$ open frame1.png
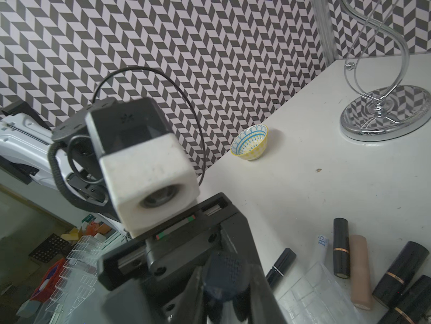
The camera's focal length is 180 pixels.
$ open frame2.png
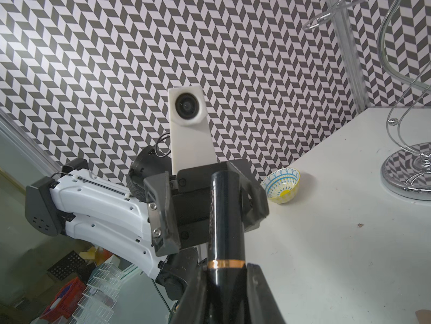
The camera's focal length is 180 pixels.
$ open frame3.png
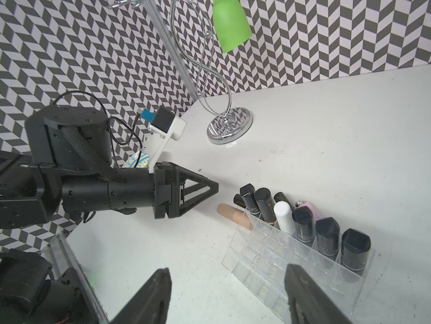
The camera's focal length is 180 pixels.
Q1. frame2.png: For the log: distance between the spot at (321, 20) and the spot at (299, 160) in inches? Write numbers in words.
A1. sixteen inches

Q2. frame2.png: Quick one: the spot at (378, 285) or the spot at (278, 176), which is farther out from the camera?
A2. the spot at (278, 176)

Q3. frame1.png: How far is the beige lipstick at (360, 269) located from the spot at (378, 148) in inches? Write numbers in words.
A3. nine inches

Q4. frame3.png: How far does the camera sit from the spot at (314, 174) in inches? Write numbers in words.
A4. thirteen inches

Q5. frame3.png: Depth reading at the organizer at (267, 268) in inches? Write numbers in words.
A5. ten inches

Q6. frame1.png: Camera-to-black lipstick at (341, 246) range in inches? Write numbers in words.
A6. ten inches

